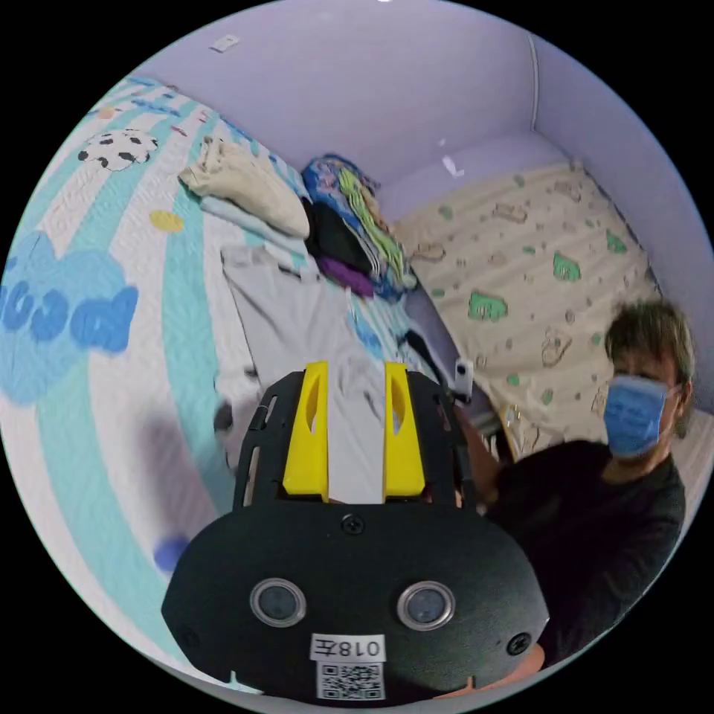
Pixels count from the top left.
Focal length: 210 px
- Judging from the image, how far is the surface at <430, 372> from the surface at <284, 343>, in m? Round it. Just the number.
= 0.87
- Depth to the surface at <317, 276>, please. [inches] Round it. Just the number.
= 23
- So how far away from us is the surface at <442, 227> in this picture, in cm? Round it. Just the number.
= 128
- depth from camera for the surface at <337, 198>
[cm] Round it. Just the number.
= 102
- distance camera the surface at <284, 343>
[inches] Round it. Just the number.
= 14
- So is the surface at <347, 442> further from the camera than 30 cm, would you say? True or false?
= true
